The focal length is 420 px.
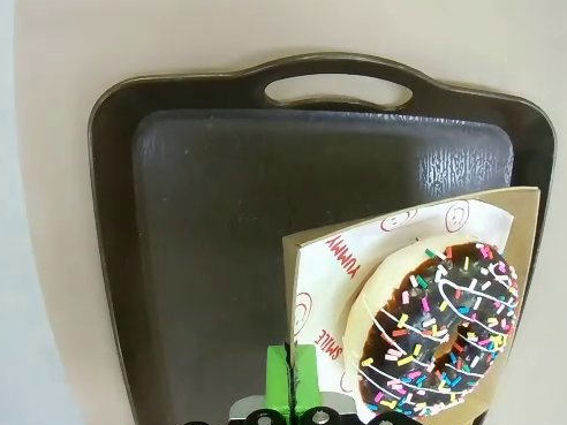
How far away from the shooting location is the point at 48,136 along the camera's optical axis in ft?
0.807

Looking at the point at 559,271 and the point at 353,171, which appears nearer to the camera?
the point at 353,171

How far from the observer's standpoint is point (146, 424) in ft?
0.966

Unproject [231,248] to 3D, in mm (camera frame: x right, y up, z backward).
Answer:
(-34, -23, -268)

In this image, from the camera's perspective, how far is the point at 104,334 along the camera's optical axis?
0.290 m

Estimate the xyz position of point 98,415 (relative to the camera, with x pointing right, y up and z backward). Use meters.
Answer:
(-0.166, -0.178, -0.315)

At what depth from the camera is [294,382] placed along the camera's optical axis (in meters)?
0.118

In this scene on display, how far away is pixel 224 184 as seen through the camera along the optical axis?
0.256 metres

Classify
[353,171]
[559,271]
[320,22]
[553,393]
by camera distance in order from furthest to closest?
1. [553,393]
2. [559,271]
3. [353,171]
4. [320,22]

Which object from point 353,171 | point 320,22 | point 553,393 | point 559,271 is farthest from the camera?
point 553,393

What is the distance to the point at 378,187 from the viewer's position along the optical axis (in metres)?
0.258

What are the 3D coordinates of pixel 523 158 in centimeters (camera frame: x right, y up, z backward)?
(16.0, 3.9, -24.6)

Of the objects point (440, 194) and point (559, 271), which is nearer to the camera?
point (440, 194)

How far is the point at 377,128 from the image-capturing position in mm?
247

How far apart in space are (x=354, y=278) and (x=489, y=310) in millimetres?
65

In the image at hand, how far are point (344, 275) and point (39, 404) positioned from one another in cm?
33.5

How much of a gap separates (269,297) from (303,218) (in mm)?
61

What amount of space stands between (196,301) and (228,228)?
58 mm

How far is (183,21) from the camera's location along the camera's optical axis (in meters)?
0.230

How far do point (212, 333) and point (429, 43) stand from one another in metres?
0.244

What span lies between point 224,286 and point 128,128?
0.121 m

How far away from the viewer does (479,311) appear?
16.1 cm

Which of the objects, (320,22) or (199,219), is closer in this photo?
(320,22)
